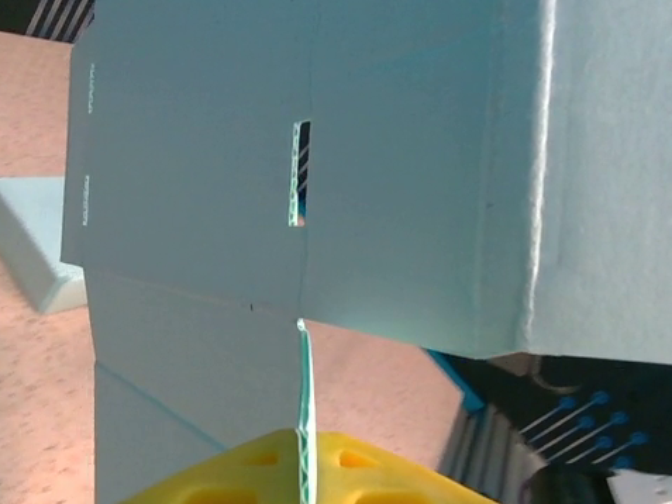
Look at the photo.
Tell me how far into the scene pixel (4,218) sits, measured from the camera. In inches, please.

It's roughly 15.3 in from the lens.

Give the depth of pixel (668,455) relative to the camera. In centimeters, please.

Depth: 74.8 cm.

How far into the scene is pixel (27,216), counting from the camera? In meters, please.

It's 0.390 m away.

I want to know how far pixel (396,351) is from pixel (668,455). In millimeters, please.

I get 387 mm.

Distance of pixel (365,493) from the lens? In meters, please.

Depth: 0.070 m.

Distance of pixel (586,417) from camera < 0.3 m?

no

